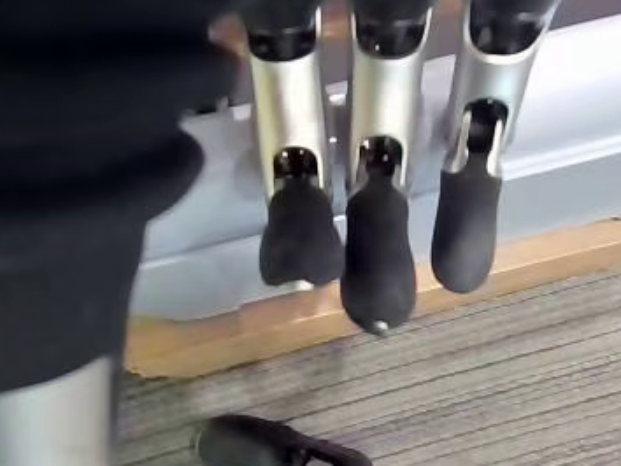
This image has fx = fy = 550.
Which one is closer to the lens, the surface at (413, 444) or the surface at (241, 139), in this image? the surface at (241, 139)
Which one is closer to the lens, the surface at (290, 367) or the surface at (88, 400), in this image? the surface at (88, 400)
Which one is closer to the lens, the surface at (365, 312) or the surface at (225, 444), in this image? the surface at (365, 312)
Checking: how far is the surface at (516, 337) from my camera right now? 67.2 centimeters
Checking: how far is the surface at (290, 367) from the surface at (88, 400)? 61.1 centimeters
